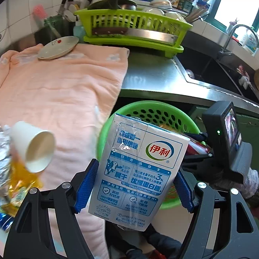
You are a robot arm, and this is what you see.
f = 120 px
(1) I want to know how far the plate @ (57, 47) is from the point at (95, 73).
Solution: 300 millimetres
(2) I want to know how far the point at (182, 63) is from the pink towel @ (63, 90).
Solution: 734 millimetres
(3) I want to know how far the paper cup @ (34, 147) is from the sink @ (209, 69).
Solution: 972 millimetres
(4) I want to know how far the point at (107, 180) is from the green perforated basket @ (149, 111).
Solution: 277 millimetres
